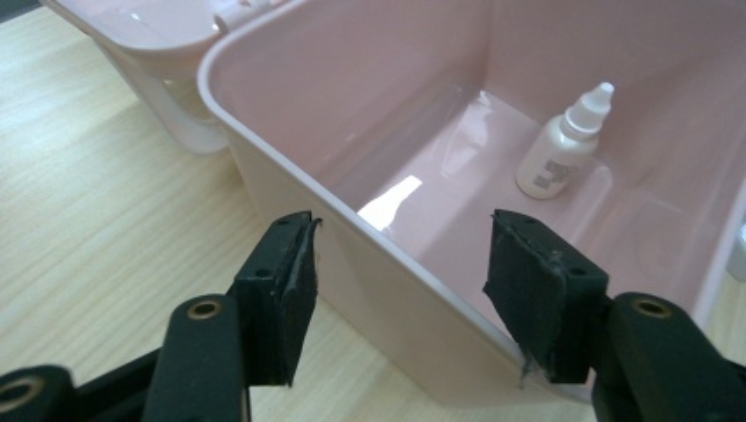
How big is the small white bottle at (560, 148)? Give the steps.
Actual size ~ 8.0 cm
Endpoints: (523, 191), (613, 89)
Size in pixels = sqrt((613 - 523)**2 + (191 - 89)**2) = 136 px
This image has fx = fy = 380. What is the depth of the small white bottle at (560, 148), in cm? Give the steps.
Distance = focal length * actual size / size in pixels = 380 * 8.0 / 136 = 22.4 cm
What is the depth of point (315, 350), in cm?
19.9
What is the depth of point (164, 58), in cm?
13.5
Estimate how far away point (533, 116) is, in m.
0.29
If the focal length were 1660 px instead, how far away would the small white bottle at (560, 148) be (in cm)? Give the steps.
Distance = focal length * actual size / size in pixels = 1660 * 8.0 / 136 = 97.6 cm
